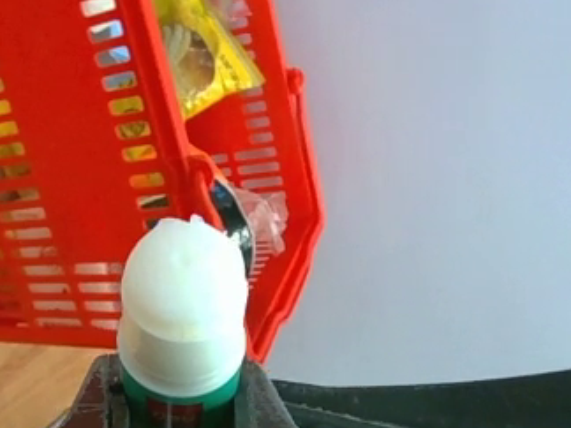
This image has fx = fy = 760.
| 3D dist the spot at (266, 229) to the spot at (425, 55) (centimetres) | 25.8 |
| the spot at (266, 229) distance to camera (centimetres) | 62.5 |
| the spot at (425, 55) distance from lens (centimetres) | 76.2 |
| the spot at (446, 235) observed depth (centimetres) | 79.5 |
